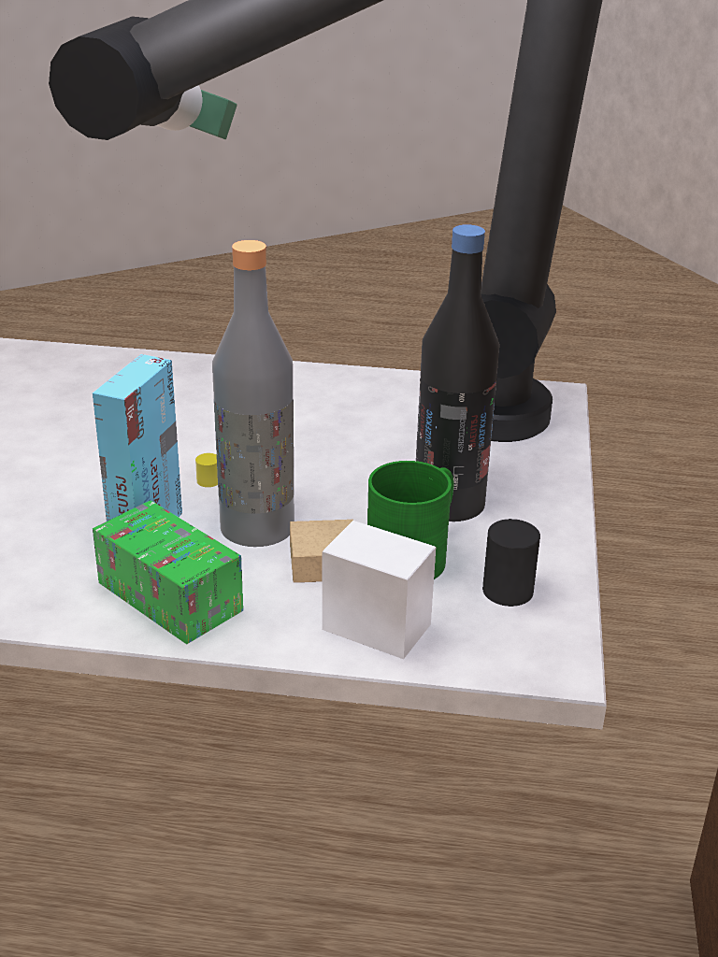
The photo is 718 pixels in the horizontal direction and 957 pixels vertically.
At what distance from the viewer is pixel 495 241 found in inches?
50.69

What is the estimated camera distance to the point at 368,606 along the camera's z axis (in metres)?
1.04

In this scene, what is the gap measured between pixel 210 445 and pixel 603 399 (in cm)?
222.5

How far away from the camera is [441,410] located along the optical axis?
3.837 feet

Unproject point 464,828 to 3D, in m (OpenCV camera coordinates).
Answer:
(0.181, 0.601, 2.046)

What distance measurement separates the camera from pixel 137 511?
1.12 metres

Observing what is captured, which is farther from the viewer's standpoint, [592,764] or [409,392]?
[592,764]

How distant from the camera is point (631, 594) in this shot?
2.62 m

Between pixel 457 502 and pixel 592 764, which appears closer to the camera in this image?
pixel 457 502

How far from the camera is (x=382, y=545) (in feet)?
3.42

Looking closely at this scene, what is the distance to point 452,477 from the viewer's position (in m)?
1.18

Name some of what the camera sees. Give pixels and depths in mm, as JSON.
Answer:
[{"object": "bottle", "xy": [460, 379], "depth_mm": 1147}]

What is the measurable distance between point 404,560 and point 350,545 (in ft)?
0.17

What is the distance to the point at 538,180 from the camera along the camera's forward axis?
4.042ft

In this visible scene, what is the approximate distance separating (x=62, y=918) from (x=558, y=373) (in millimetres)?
2210

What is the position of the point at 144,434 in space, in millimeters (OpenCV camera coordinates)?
(-202, -42, 1121)

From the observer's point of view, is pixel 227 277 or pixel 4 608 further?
pixel 227 277

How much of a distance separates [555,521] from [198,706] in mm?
1235
